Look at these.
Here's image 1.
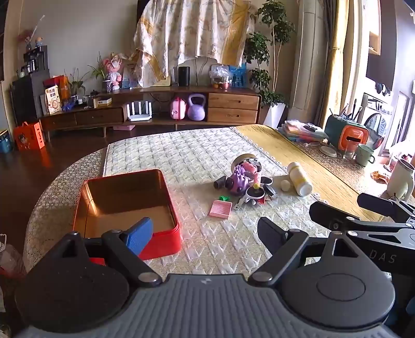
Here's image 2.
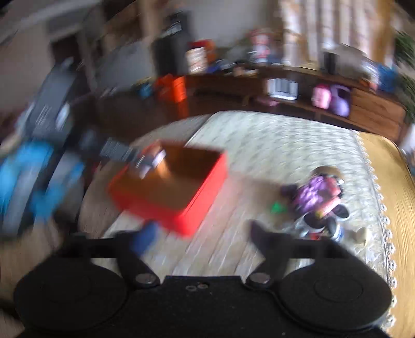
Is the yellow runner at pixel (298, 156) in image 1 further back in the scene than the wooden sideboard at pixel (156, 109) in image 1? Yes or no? no
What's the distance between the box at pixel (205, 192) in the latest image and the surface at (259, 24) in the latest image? 209.1 cm
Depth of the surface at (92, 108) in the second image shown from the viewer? 315.3 cm
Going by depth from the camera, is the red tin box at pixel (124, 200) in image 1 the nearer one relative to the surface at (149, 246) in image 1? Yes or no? no
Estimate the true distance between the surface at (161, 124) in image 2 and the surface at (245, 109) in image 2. 87.6 cm
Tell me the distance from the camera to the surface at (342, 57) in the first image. 123.4 cm
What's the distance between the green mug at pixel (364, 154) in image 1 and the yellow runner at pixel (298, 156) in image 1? 33.0 cm
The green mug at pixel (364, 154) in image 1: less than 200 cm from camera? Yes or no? yes
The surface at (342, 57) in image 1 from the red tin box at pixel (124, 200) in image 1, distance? 204.0 cm
